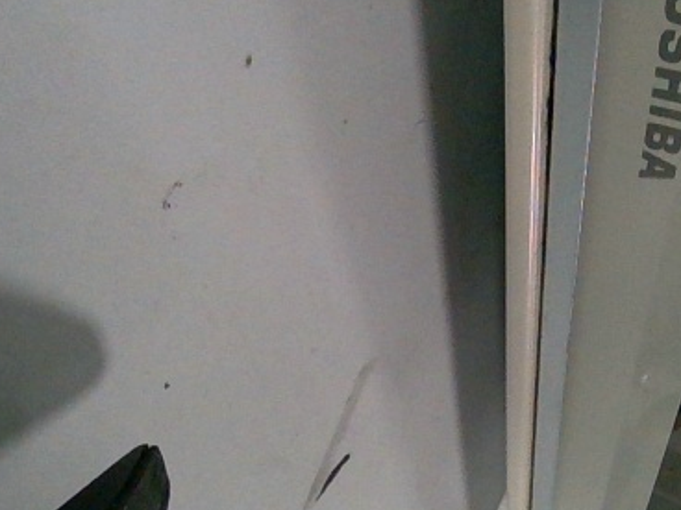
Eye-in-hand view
the point at (517, 159) depth value (cm)	12.8
depth at the point at (667, 242) (cm)	12.8
3D dist the point at (668, 109) to the point at (628, 414) (cm)	8.4
measured depth of the point at (668, 109) (cm)	11.0
distance between the point at (169, 403) and the point at (284, 15) (cm)	6.1
nearest to cam (the point at (530, 448)|the point at (169, 403))	point at (169, 403)
depth of the point at (284, 15) (cm)	11.2
direct distance the point at (517, 159)–the point at (667, 242) (cm)	3.1
